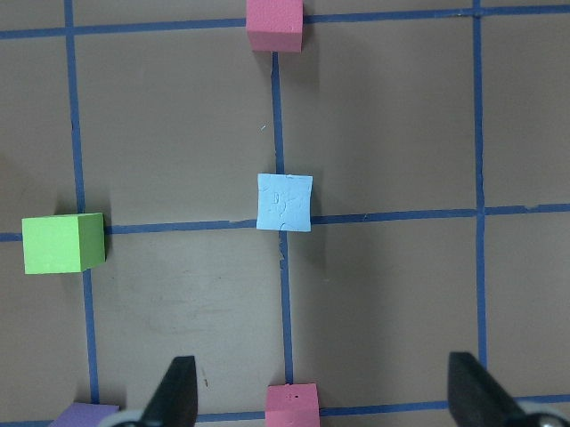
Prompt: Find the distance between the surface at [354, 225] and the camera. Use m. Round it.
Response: It's 0.49 metres away.

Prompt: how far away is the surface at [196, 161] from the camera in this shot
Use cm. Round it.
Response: Estimated at 49 centimetres.

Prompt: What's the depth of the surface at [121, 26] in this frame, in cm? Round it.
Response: Depth: 48 centimetres.

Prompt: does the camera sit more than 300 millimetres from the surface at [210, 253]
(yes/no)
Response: yes

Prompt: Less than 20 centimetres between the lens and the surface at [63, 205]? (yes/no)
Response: no

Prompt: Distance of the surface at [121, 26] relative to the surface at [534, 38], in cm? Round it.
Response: Approximately 49 centimetres.

